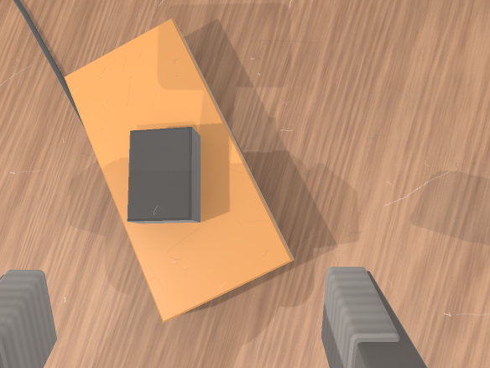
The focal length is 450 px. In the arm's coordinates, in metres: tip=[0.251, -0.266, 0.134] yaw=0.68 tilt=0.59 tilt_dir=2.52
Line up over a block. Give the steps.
Block: at (164, 176)
Going straight down, the gripper lands at: (246, 279)
Gap right in the picture ~ -0.034 m
Gap up in the picture ~ 0.045 m
Picture right, in the arm's axes = (cos(yaw), sin(yaw)) = (cos(0.68), sin(0.68)) = (0.778, 0.629)
Picture up, in the arm's axes = (-sin(yaw), cos(yaw)) = (-0.629, 0.778)
Move = gap right * picture right + gap up * picture up = -0.034 * (0.778, 0.629) + 0.045 * (-0.629, 0.778) = (-0.055, 0.014) m
Goal = tip + move = (0.251, -0.266) + (-0.055, 0.014) = (0.196, -0.252) m
Length of the move = sqrt((-0.055)**2 + 0.014**2) = 0.057 m
Lined up before the move (within 0.02 m)? 0.057 >= 0.02, so no
